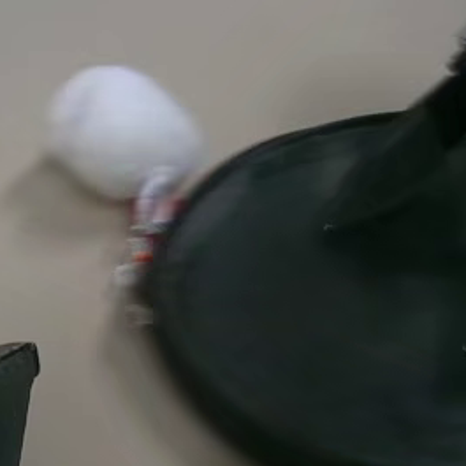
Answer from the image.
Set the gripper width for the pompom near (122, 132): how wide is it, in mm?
53
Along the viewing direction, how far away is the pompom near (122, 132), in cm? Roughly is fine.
25
